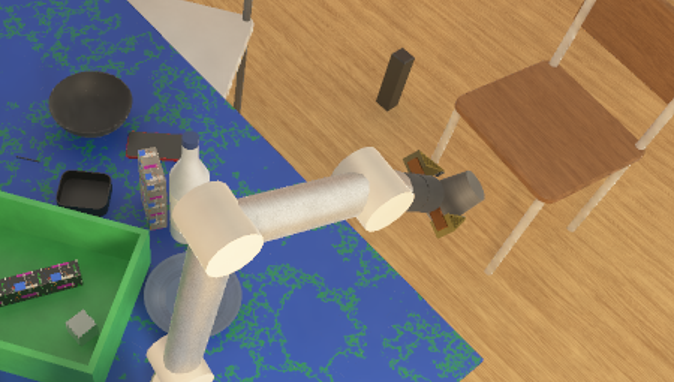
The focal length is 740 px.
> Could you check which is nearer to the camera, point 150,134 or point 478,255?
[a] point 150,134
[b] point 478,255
[a]
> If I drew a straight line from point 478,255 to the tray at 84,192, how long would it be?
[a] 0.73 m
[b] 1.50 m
[b]
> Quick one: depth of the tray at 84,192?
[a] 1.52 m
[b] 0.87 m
[a]
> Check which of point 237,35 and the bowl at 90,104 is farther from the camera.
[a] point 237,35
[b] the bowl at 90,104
[a]
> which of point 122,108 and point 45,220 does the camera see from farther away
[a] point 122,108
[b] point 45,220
[a]
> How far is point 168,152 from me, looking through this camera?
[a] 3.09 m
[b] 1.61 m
[b]
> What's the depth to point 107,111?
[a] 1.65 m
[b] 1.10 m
[a]
